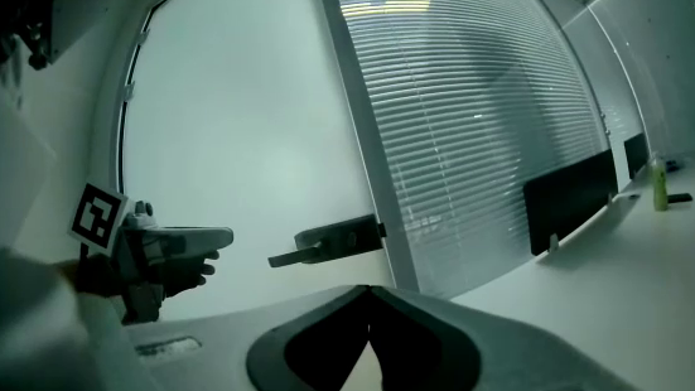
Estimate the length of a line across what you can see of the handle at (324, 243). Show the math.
True span ≈ 6.8 cm
Opposite edges: (321, 227), (329, 260)
Span in pixels = √((329 − 321)² + (260 − 227)²) = 34 px
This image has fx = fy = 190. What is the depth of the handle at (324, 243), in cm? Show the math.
Depth = focal length × true span ÷ span in pixels = 190 × 6.8 ÷ 34 = 38.0 cm
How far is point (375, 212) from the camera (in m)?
0.462
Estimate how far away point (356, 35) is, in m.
0.484
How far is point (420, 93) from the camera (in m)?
0.491
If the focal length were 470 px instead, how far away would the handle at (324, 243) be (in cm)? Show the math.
Depth = focal length × true span ÷ span in pixels = 470 × 6.8 ÷ 34 = 94.0 cm
